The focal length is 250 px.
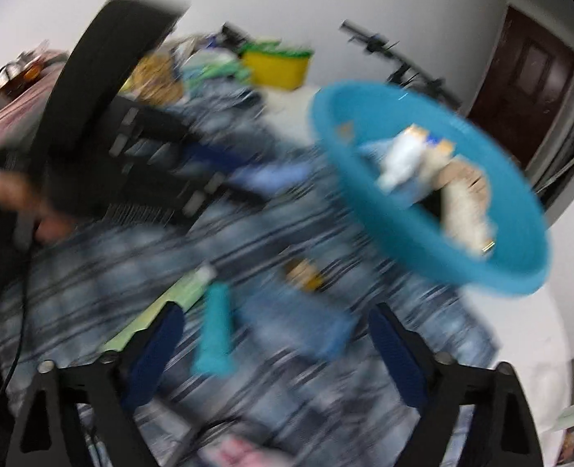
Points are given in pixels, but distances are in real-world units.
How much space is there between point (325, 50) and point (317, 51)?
4.5 centimetres

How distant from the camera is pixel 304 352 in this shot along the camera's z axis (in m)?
0.173

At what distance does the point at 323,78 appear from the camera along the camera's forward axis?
97.0 cm

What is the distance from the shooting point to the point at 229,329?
6.79 inches

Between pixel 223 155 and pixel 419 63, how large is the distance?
182.3cm

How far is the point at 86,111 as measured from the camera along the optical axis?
0.221ft

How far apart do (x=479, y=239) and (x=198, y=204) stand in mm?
222

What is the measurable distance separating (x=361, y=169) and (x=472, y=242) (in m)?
0.119

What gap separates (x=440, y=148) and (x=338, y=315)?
0.310 metres

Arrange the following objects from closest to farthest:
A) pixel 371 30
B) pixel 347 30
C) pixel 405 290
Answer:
1. pixel 405 290
2. pixel 347 30
3. pixel 371 30

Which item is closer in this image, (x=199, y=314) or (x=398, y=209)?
(x=398, y=209)

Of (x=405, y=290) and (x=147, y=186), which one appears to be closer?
(x=147, y=186)

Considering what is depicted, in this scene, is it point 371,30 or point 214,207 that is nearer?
point 214,207

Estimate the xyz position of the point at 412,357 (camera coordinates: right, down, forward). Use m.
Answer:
(0.043, 0.042, 0.070)

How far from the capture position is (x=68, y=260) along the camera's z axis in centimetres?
18.7

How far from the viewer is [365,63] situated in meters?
1.034

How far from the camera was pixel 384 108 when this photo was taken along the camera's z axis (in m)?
0.332

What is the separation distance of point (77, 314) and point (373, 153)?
37.6 centimetres

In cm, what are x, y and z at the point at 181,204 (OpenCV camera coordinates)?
(-5.1, -1.4, 11.4)

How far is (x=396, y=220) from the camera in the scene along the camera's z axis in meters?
0.145

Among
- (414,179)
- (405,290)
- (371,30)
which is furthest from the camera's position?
(371,30)

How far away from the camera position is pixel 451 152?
32.9 cm

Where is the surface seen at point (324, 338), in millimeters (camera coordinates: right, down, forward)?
(26, 72, 162)
